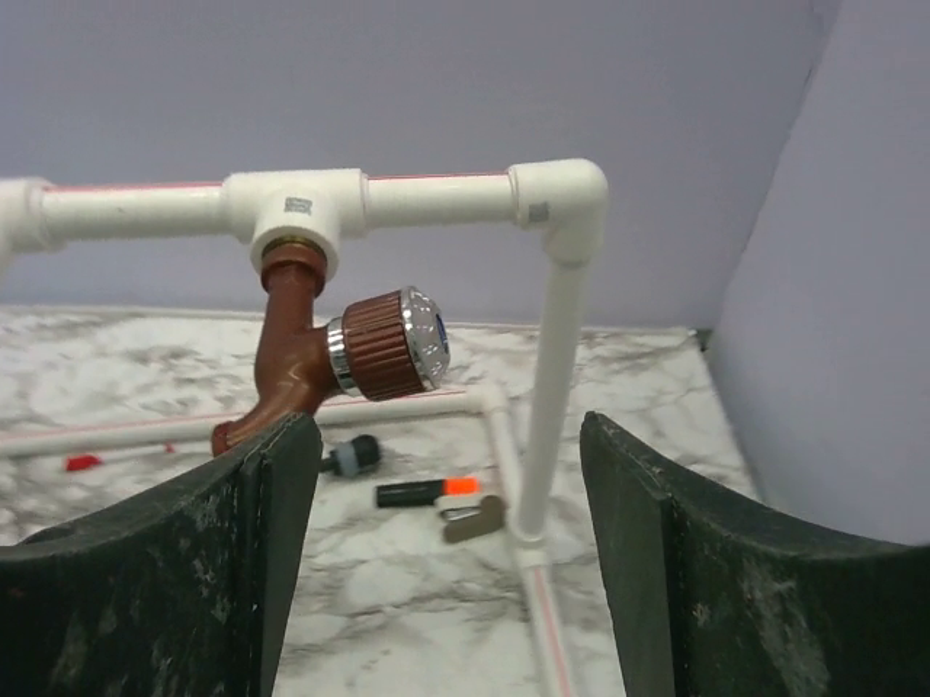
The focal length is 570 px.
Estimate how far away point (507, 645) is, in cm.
48.5
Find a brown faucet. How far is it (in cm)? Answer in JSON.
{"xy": [295, 378], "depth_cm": 19.6}
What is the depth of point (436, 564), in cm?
53.8
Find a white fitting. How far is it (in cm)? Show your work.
Position in the image: (295, 211)
Edge pixels: (255, 227), (339, 236)
Size in the image = √((339 - 255)² + (236 - 227)²) = 84 px
Real size ≈ 3.5 cm
Distance = focal length × real size / size in the image = 570 × 3.5 / 84 = 23.8 cm
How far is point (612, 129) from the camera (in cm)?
62.3
